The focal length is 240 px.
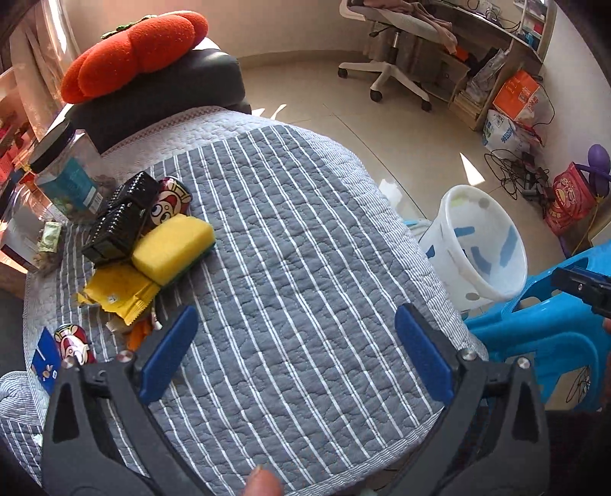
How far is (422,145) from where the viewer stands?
2.724ft

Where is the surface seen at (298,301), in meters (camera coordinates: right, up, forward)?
(0.004, -0.065, 0.246)

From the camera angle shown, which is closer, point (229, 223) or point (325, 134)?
point (229, 223)

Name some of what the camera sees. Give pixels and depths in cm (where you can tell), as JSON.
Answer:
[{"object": "yellow wrapper", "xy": [120, 292], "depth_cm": 21.0}, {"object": "striped quilt", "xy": [297, 244], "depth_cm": 27.6}, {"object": "dark seat", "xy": [171, 88], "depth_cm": 35.5}, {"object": "blue packet", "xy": [43, 363]}, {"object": "yellow sponge", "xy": [173, 248], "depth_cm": 21.1}, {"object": "red cartoon wrapper", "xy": [169, 204], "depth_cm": 25.4}]

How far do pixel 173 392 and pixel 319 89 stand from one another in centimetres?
127.8

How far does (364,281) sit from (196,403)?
0.751ft

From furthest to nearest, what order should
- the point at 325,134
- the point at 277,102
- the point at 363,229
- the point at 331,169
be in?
the point at 277,102 → the point at 325,134 → the point at 331,169 → the point at 363,229

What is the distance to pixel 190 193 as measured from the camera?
281 millimetres

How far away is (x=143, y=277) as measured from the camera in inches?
8.23

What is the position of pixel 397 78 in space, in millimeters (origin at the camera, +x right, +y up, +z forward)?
(578, 912, 1004)

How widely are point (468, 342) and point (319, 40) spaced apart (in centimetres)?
175.2

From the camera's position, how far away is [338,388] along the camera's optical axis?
0.20 m

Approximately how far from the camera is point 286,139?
361mm

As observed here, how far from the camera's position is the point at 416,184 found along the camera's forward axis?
0.71m

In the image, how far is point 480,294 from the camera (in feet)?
0.70

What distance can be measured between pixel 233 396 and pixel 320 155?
339 mm

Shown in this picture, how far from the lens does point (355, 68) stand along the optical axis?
1081 millimetres

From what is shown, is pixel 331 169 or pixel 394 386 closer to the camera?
pixel 394 386
